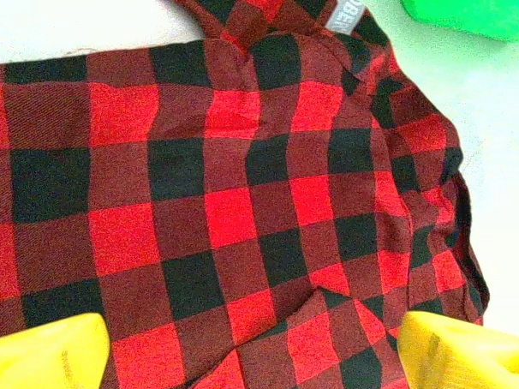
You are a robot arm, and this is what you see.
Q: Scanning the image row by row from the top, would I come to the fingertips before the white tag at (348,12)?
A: no
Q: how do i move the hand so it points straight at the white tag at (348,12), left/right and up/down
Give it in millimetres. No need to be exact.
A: 97 to the right / 101 up
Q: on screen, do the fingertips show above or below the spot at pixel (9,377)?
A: above
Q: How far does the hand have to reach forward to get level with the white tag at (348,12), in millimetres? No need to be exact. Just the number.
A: 317
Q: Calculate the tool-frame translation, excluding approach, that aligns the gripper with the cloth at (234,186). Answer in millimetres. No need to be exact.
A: 12 to the left / 23 down
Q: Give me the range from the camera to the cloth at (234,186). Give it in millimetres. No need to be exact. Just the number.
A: 249
